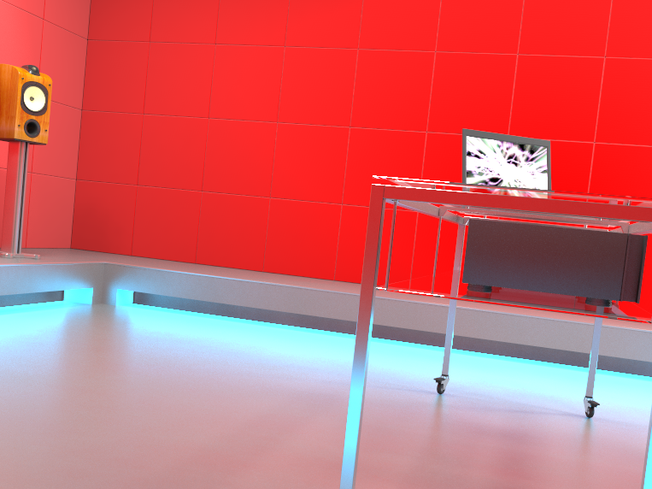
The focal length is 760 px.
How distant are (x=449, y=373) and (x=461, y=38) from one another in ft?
7.61

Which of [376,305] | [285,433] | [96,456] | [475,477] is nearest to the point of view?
[96,456]

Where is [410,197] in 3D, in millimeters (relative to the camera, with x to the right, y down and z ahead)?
(154, -85, 1388)

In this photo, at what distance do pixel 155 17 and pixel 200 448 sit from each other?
4.11 metres

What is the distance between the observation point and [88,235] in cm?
546

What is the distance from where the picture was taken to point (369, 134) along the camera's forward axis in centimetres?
490

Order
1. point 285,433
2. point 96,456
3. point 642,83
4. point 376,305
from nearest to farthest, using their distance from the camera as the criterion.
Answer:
1. point 96,456
2. point 285,433
3. point 376,305
4. point 642,83

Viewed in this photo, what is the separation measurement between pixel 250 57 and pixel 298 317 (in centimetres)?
186

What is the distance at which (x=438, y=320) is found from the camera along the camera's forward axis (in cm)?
397

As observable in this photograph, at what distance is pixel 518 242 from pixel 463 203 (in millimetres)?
329

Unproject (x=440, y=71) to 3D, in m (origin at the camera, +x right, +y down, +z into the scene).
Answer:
(0.71, -1.08, 4.78)

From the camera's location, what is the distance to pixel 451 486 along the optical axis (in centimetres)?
180

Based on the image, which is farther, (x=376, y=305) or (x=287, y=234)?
(x=287, y=234)

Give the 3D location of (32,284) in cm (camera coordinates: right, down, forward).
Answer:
(-151, 21, 389)

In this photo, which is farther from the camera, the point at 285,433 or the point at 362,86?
the point at 362,86

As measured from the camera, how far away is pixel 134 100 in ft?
17.6

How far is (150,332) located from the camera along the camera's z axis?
3649mm

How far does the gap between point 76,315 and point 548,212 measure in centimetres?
316

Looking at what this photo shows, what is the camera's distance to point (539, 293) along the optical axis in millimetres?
1844

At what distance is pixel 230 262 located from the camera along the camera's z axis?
16.9 feet

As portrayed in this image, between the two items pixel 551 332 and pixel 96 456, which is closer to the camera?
pixel 96 456

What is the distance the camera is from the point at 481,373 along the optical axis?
3.45 meters

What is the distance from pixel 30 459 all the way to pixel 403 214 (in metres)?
3.42
